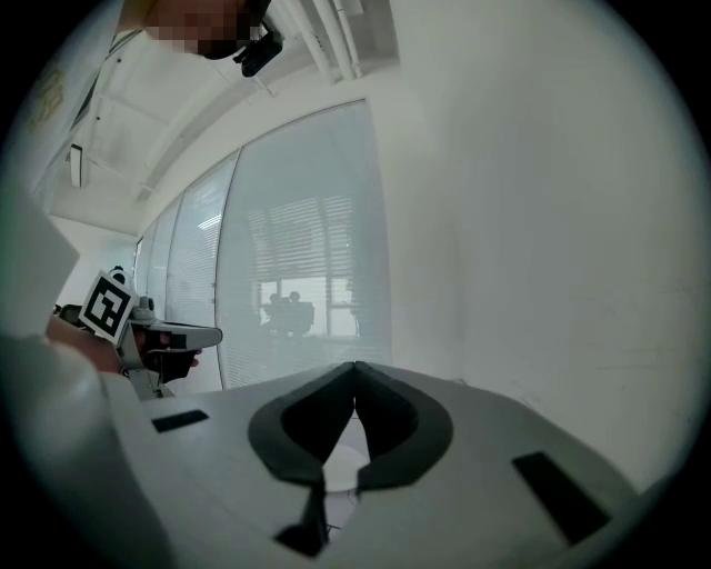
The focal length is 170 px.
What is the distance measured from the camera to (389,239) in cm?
64.1

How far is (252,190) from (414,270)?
1048 mm

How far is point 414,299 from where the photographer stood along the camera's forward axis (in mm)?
598

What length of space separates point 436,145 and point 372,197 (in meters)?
0.400

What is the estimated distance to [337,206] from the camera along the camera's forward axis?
0.716 meters

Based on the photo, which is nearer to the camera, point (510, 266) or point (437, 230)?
point (510, 266)

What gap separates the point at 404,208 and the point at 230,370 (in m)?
1.291

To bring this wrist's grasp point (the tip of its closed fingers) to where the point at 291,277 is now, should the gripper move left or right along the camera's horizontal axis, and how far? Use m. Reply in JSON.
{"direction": "left", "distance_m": 0.291}

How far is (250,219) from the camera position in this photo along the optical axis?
84.6 centimetres

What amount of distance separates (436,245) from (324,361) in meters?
0.657

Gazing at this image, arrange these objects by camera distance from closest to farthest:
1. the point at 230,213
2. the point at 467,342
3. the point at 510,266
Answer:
the point at 510,266, the point at 467,342, the point at 230,213

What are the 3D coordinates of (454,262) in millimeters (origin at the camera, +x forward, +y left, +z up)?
(569, -368, 72)

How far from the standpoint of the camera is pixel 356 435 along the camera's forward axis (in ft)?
1.471

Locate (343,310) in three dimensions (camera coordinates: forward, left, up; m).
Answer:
(0.671, 0.050, -0.116)

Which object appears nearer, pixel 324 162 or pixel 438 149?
pixel 438 149

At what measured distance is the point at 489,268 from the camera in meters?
0.365

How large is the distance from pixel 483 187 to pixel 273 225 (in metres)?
0.888

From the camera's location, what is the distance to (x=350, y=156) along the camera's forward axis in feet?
2.379

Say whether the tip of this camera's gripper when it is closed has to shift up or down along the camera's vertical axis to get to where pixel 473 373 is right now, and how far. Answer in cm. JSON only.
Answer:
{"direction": "down", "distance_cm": 24.0}

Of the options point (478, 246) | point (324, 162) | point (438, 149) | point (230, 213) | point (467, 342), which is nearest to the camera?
point (478, 246)

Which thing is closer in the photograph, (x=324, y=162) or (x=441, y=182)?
(x=441, y=182)

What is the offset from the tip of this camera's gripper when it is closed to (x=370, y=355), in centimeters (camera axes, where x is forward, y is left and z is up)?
(52.3, -6.4, -23.6)

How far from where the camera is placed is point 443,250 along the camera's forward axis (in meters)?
0.583

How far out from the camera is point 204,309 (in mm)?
900

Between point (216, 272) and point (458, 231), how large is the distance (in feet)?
4.360

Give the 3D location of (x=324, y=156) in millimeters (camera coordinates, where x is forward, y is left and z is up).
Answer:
(762, 167, 674)

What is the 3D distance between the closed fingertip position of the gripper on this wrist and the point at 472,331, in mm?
539
